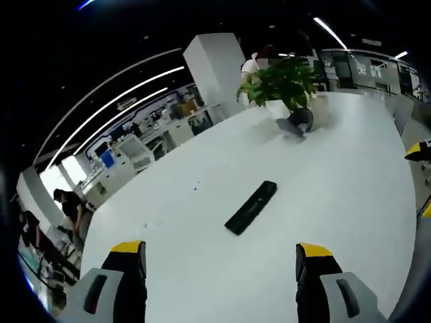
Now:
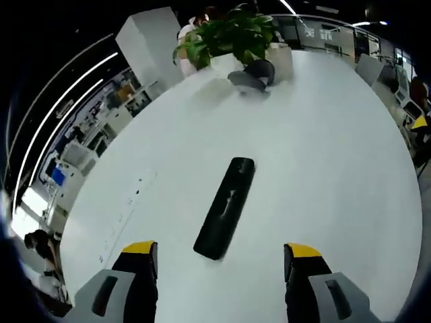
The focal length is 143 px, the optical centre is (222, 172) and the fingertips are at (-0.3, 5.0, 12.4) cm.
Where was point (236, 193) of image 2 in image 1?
[261, 201]
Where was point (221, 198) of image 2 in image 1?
[251, 201]
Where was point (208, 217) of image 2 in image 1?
[239, 210]
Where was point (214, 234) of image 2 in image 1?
[239, 221]
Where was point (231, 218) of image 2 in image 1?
[252, 215]
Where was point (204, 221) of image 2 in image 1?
[236, 212]
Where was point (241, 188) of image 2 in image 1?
[264, 199]
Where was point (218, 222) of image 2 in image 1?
[244, 214]
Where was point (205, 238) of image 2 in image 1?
[233, 221]
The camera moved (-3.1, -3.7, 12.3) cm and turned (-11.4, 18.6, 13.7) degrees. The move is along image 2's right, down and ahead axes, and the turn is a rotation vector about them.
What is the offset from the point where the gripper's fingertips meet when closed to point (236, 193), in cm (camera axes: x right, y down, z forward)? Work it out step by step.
In image 1: (261, 201)
Lens distortion: small
With the camera's turn undone = (261, 201) rotated by (11.4, -18.6, -13.7) degrees = (216, 168)
Parallax in y = 168 - 193 = -25 px
Pixels from centre = 168 - 172 = -4 px
Depth = (focal length * move down - pixels from centre * move ahead) / parallax = (143 * (-3.7) - (-4) * 12.3) / (-25) = (-529.1 - (-49.2)) / (-25) = -479.9 / (-25) = 19.2 cm
Right of the camera = (x - centre x) * depth / focal length = (236 - 222) * 19.2 / 143 = 1.9 cm
Down from the camera = (y - centre y) * depth / focal length = (193 - 172) * 19.2 / 143 = 2.8 cm
Offset = (right, down, depth) - fingertips = (1.9, 2.8, 19.2) - (-0.3, 5.0, 12.4) = (2.2, -2.2, 6.8) cm
Would the fingertips close on that exact spot? no
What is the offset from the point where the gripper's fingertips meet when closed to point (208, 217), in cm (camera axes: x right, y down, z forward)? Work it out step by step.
In image 1: (239, 210)
Lens distortion: small
With the camera's turn undone = (239, 210) rotated by (11.4, -18.6, -13.7) degrees = (198, 181)
Parallax in y = 181 - 217 = -36 px
Pixels from centre = 181 - 172 = 9 px
Depth = (focal length * move down - pixels from centre * move ahead) / parallax = (143 * (-3.7) - 9 * 12.3) / (-36) = (-529.1 - 110.7) / (-36) = -639.8 / (-36) = 17.8 cm
Right of the camera: about -1.9 cm
Down from the camera: about 5.8 cm
Offset = (right, down, depth) - fingertips = (-1.9, 5.8, 17.8) - (-0.3, 5.0, 12.4) = (-1.6, 0.8, 5.4) cm
Would the fingertips close on that exact spot? no
